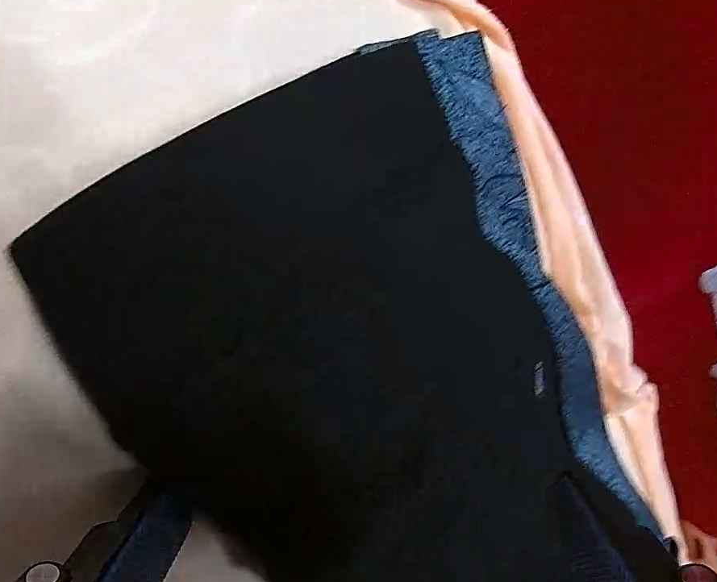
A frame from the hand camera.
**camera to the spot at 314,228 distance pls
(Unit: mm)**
Somewhere near 179 millimetres.

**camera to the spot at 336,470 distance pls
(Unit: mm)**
Somewhere near 177 millimetres.

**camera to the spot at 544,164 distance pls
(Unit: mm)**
Somewhere near 303 millimetres.

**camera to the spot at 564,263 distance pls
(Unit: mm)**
Somewhere near 318 millimetres.

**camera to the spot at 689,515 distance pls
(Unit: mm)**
Somewhere near 452 millimetres.

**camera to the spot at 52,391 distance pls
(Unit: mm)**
Somewhere near 125 millimetres.

